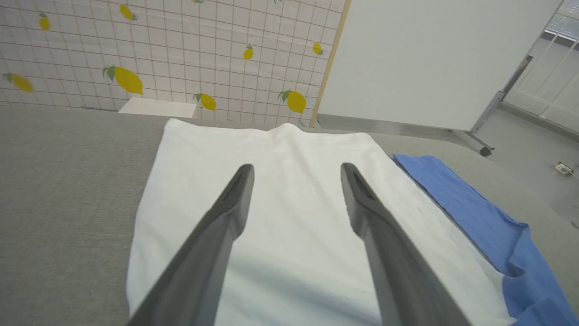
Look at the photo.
Work out how far the surface at (291, 146) is from the camera's viewpoint. I need it in mm. No need to be exact.
Answer:
329 mm.
Work out how far the surface at (241, 36) is from the camera's viewpoint. I need it in mm. No need to be exact.
Answer:
723 mm.
Work out how far the surface at (453, 15) is from the camera's viewpoint. I need it in mm. No need to be exact.
Answer:
946 mm.
Work out how far the surface at (280, 69) is from the camera's viewpoint. I need it in mm. No need to be exact.
Answer:
812 mm.
Work out how far the surface at (45, 160) is from the camera's viewpoint. I need it in mm. No need to be exact.
Answer:
220 mm.
